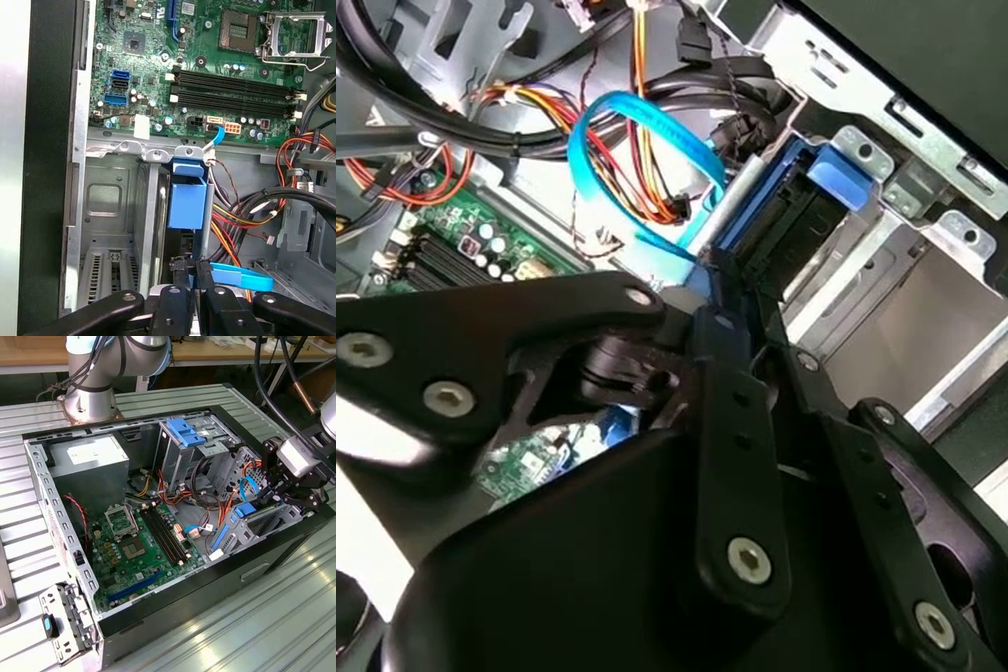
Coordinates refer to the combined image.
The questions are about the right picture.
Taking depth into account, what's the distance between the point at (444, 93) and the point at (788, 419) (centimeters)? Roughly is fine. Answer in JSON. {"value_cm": 23}
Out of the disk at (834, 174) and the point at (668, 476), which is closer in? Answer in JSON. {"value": "point at (668, 476)"}
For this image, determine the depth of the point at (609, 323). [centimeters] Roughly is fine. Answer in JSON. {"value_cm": 10}
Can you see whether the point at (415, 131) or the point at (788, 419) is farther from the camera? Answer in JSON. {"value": "point at (415, 131)"}
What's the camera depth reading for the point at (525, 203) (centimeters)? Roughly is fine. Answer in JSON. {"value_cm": 32}
